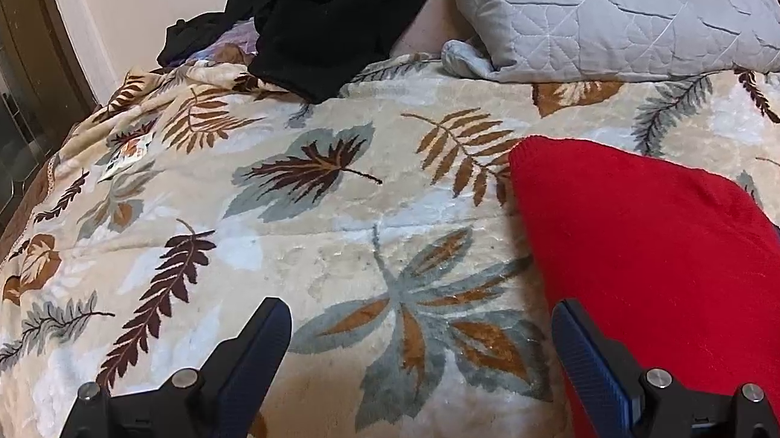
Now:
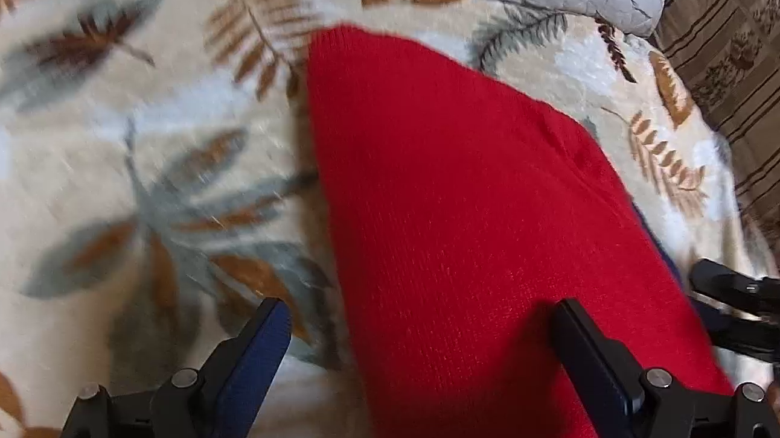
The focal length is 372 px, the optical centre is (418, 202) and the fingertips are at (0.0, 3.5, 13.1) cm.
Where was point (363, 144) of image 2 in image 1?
[565, 229]
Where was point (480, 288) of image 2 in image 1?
[645, 322]
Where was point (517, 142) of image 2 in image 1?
[676, 207]
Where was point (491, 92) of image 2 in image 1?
[653, 169]
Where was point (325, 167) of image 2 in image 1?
[535, 251]
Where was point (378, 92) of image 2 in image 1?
[570, 189]
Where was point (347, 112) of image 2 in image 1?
[549, 208]
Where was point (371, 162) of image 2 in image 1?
[572, 241]
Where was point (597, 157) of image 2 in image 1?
[747, 205]
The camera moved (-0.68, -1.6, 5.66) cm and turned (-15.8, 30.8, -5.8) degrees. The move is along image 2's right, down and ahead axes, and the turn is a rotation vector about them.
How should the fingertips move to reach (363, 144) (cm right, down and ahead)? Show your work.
Same point in image 1: (565, 229)
Lens distortion: too large to triangulate
Depth by eye: about 15.6 cm
Right of the camera = (x - centre x) * depth / focal length = (363 - 418) * 15.6 / 372 = -2.3 cm
Down from the camera = (y - centre y) * depth / focal length = (144 - 202) * 15.6 / 372 = -2.4 cm
From the fingertips = (right, down, depth) - fingertips = (-2.3, -2.4, 15.6) - (0.0, 3.5, 13.1) = (-2.3, -5.9, 2.5) cm
Between the fingers? no
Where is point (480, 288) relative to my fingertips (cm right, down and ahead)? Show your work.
Same point in image 1: (645, 322)
Lens distortion: too large to triangulate
Depth by eye: about 11.9 cm
Right of the camera = (x - centre x) * depth / focal length = (480 - 418) * 11.9 / 372 = 2.0 cm
Down from the camera = (y - centre y) * depth / focal length = (288 - 202) * 11.9 / 372 = 2.8 cm
From the fingertips = (right, down, depth) - fingertips = (2.0, 2.8, 11.9) - (0.0, 3.5, 13.1) = (2.0, -0.7, -1.2) cm
Between the fingers? maybe
